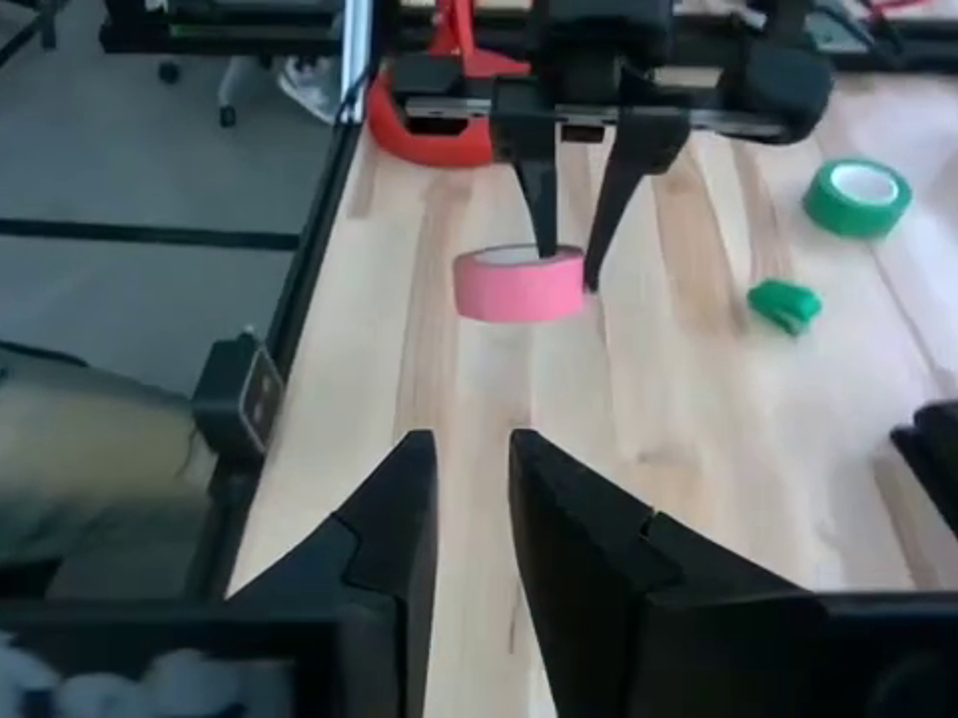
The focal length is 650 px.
If this camera image were flipped horizontally once, which side of the pink tape roll @ (513, 286) would the green tape roll @ (859, 190) be on: left or right? -> left
If I drag the green tape roll @ (859, 190) straight away from the pink tape roll @ (513, 286), which way does it move in the image, left or right? -> right
Suppose the pink tape roll @ (513, 286) and the green tape roll @ (859, 190) traded spots. Would the pink tape roll @ (513, 286) then be farther from the camera than the green tape roll @ (859, 190)? -> yes
Should the photographer's focus distance for the pink tape roll @ (513, 286) be set nearer or farther compared with that for the green tape roll @ (859, 190)? -> nearer
